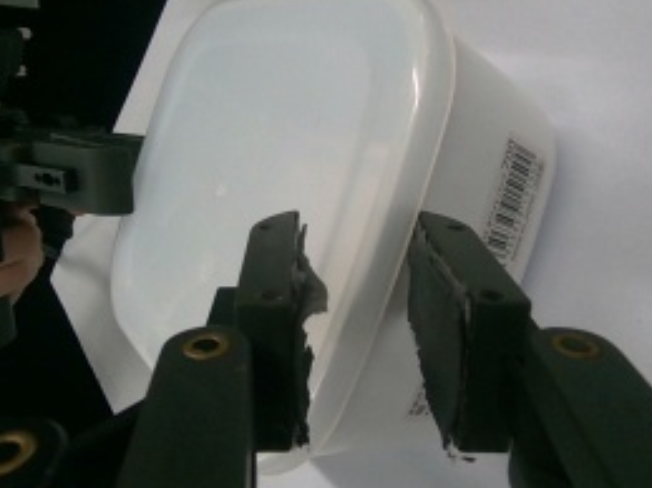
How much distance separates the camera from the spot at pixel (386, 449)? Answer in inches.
6.6

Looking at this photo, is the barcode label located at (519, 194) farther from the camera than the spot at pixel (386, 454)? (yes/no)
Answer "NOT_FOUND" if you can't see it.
no

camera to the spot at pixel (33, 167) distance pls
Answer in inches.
7.5

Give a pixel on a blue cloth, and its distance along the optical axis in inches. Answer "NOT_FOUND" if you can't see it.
NOT_FOUND

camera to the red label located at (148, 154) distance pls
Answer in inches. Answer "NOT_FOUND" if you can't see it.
NOT_FOUND

